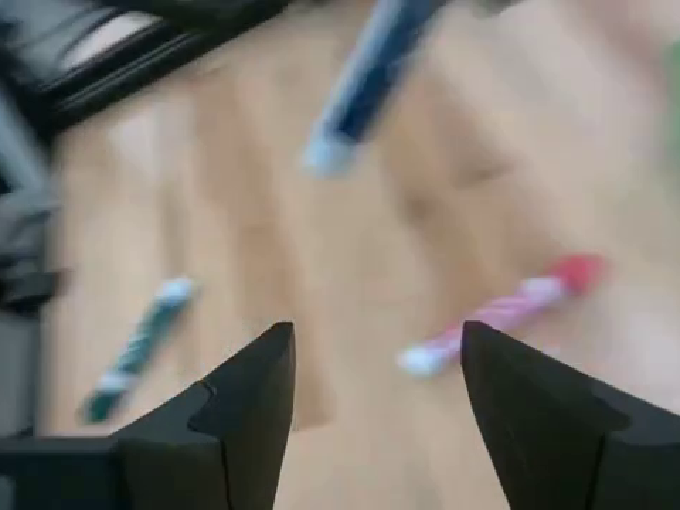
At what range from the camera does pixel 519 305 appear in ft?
0.856

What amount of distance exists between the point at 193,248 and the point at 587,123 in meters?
0.302

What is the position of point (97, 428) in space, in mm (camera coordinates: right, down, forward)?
(-177, 127, 331)

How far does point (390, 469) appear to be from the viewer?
0.836 ft

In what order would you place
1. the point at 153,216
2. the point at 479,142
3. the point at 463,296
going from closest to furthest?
the point at 463,296
the point at 479,142
the point at 153,216

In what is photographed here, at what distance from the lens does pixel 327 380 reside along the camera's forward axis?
0.289m

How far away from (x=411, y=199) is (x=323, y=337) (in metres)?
0.114

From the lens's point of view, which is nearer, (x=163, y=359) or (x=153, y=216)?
(x=163, y=359)

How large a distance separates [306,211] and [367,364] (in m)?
0.128

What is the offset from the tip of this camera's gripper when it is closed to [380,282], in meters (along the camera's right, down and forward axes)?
(0.017, -0.001, 0.197)

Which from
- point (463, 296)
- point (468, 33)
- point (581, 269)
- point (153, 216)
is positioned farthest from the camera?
point (153, 216)

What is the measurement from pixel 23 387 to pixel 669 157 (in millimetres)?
494

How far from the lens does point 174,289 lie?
0.345 m

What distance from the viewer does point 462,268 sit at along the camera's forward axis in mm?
292

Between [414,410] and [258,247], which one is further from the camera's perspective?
[258,247]

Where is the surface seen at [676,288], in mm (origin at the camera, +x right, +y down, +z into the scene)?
(180, 18, 247)

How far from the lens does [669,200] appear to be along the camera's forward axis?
0.877 ft

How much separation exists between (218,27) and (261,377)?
18.96 inches

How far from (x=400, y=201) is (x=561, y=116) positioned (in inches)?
4.84

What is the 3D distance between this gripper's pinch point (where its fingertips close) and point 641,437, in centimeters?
6.0

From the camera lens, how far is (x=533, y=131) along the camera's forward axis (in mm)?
316

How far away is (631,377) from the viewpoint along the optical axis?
236 mm

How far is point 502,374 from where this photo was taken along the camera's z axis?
0.085m

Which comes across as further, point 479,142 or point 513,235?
point 479,142

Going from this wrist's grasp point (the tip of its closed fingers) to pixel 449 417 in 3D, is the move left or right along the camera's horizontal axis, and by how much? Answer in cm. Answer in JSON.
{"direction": "right", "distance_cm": 5.2}

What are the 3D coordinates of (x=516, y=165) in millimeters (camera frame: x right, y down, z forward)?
(118, -60, 309)

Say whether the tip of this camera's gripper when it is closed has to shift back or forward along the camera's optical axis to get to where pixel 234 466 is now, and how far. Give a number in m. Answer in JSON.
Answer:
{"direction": "back", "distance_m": 0.046}
